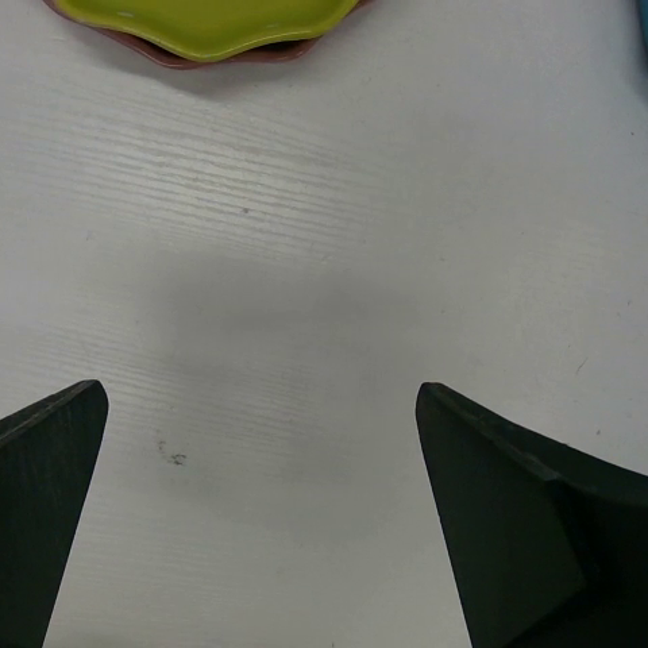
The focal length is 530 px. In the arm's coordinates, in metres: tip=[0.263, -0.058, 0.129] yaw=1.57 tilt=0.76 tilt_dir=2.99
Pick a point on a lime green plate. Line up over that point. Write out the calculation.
Lime green plate: pixel (200, 30)
Where the gripper would land: (238, 335)
Gap right in the picture: about -0.016 m
Gap up in the picture: about 0.129 m
Picture right, in the arm's axes = (cos(yaw), sin(yaw)) = (cos(1.57), sin(1.57)) = (0.001, 1.000)
Picture up, in the arm's axes = (-sin(yaw), cos(yaw)) = (-1.000, 0.001)
Move = gap right * picture right + gap up * picture up = -0.016 * (0.001, 1.000) + 0.129 * (-1.000, 0.001) = (-0.129, -0.016) m
Target = tip + move = (0.263, -0.058) + (-0.129, -0.016) = (0.134, -0.074) m
Distance to move = sqrt((-0.129)^2 + (-0.016)^2) = 0.130 m
Lined up already (within 0.02 m)? 0.130 >= 0.02, so no
